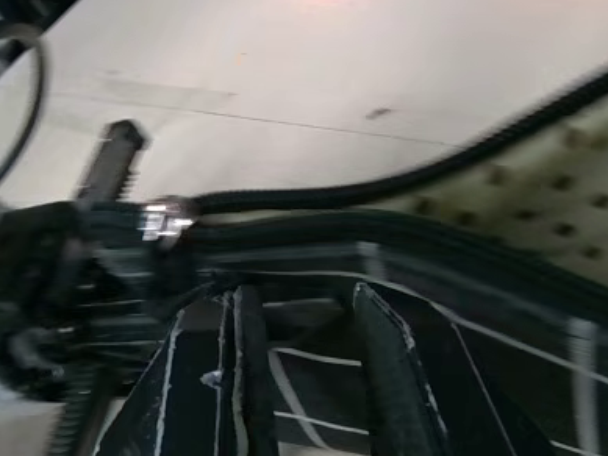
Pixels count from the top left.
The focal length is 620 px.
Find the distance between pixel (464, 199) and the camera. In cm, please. 12.5
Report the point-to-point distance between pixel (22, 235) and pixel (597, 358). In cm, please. 13.1
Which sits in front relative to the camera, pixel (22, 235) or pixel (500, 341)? pixel (500, 341)
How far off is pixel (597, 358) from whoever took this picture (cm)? 11.6
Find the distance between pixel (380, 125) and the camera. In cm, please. 32.9
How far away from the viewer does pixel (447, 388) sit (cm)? 6.9
